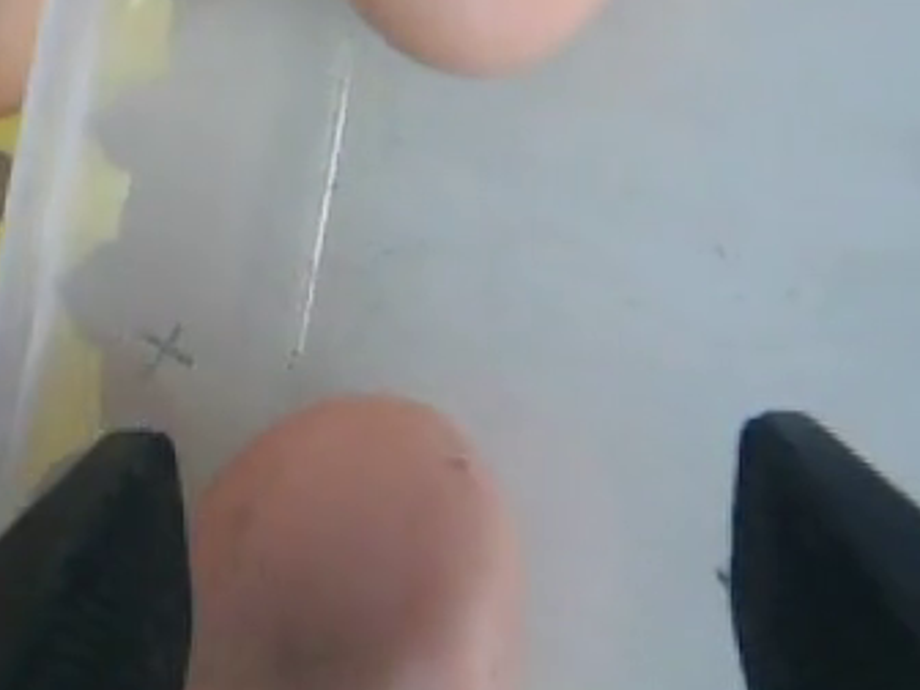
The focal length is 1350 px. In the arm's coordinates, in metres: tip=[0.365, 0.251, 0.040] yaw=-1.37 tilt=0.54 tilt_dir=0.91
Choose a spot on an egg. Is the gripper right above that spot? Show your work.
Egg: pixel (351, 609)
Where the gripper would land: (604, 427)
Gap right in the picture ~ -0.016 m
Gap up in the picture ~ -0.013 m
Picture right, in the arm's axes = (cos(yaw), sin(yaw)) = (cos(-1.37), sin(-1.37)) = (0.199, -0.980)
Picture up, in the arm's axes = (-sin(yaw), cos(yaw)) = (0.980, 0.199)
Move = gap right * picture right + gap up * picture up = -0.016 * (0.199, -0.980) + (-0.013) * (0.980, 0.199) = (-0.016, 0.013) m
New position = tip + move = (0.365, 0.251) + (-0.016, 0.013) = (0.349, 0.264) m
Length of the move = sqrt((-0.016)**2 + 0.013**2) = 0.021 m
Lined up (within 0.02 m)? 0.021 >= 0.02, so no
